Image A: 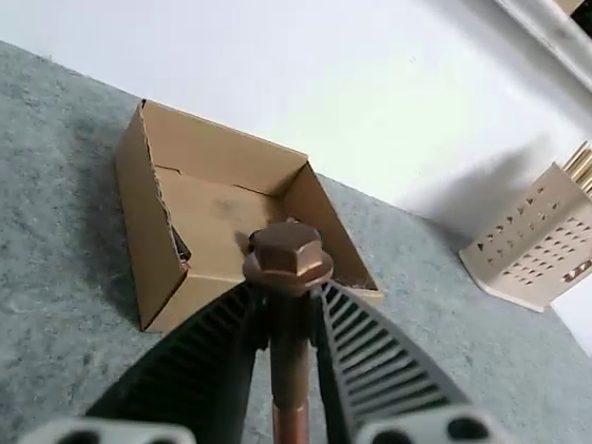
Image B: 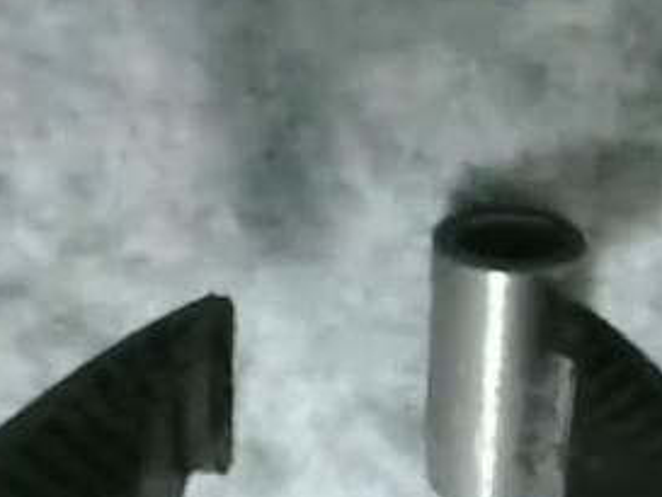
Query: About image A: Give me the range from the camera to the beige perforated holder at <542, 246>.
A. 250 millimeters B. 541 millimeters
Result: B.
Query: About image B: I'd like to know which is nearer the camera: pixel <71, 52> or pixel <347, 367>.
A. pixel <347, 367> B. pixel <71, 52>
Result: B.
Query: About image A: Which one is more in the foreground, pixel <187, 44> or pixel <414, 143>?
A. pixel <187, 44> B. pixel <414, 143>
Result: A.
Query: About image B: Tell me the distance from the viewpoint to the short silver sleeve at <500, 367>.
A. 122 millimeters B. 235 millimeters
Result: A.
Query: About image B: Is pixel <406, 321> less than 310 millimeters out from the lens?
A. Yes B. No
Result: A.
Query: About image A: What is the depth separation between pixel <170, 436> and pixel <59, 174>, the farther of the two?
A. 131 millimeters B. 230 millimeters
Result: B.
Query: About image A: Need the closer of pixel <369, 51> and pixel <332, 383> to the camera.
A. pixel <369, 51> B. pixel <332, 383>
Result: B.
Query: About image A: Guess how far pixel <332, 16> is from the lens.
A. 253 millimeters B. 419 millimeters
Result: B.
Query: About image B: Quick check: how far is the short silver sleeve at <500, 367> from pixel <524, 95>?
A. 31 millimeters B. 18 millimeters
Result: A.
